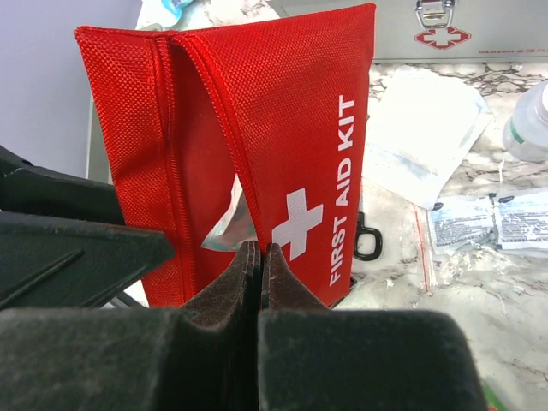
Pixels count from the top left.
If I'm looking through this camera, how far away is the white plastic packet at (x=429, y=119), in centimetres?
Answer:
31 centimetres.
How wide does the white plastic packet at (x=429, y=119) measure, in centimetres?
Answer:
9 centimetres.
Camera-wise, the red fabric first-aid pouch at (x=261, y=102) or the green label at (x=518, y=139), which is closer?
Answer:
The red fabric first-aid pouch.
